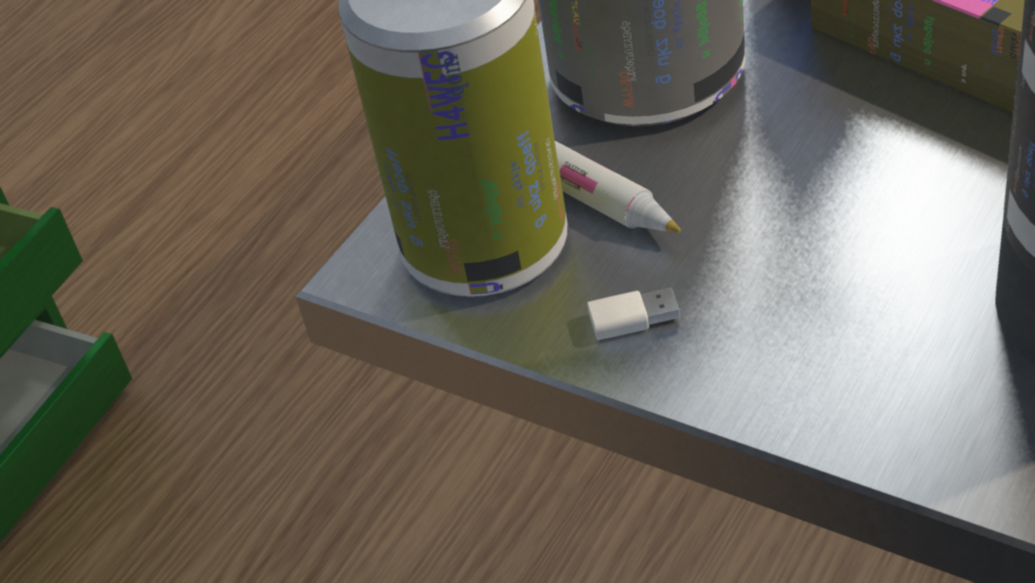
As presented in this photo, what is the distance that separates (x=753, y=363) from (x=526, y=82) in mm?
127

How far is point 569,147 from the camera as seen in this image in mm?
670

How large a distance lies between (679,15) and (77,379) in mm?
1256

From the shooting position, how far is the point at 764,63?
692mm

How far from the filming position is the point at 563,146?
2.126 ft

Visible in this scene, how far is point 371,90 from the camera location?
555mm

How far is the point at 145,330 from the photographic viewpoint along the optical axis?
1915mm

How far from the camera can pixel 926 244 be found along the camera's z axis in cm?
60.2

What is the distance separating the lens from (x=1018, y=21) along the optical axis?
625mm

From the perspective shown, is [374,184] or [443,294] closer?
[443,294]

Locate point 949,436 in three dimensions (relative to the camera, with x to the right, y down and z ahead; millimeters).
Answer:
(143, 48, 537)

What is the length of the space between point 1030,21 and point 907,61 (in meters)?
0.192

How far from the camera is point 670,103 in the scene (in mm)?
658

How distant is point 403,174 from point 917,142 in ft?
0.693

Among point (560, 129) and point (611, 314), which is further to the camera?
point (560, 129)

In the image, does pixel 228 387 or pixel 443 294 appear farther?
pixel 228 387

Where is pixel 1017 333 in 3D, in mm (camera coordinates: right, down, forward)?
(171, 14, 555)
